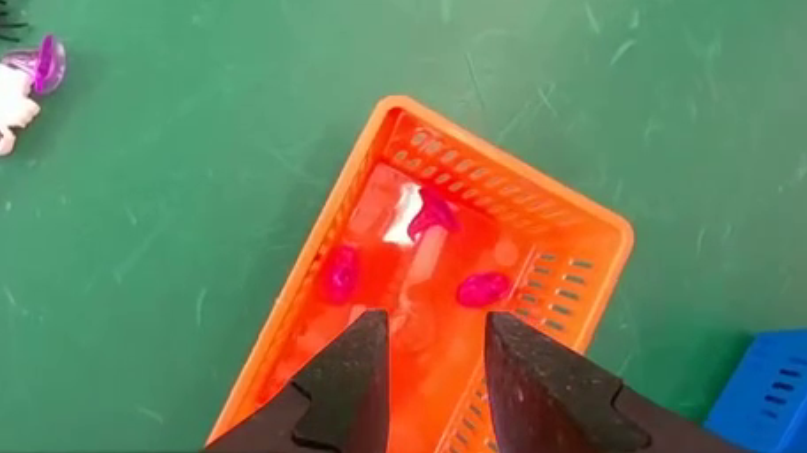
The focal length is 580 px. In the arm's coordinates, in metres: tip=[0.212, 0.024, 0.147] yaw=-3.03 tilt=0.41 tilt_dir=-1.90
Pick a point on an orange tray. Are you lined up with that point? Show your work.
Orange tray: at (434, 294)
Going straight down, the gripper lands at: (350, 284)
Offset right in the image: about 0.039 m
Offset up in the image: about -0.005 m
Image right, in the arm's axes = (cos(yaw), sin(yaw)) = (cos(-3.03), sin(-3.03)) = (-0.994, -0.111)
Image up, in the arm's axes = (-sin(yaw), cos(yaw)) = (0.111, -0.994)
Move = offset right * image right + offset up * image up = 0.039 * (-0.994, -0.111) + (-0.005) * (0.111, -0.994) = (-0.039, 0.001) m
Target = tip + move = (0.212, 0.024) + (-0.039, 0.001) = (0.173, 0.025) m
Length of the move = sqrt((-0.039)^2 + 0.001^2) = 0.039 m
Lined up (within 0.02 m)? 0.039 >= 0.02, so no
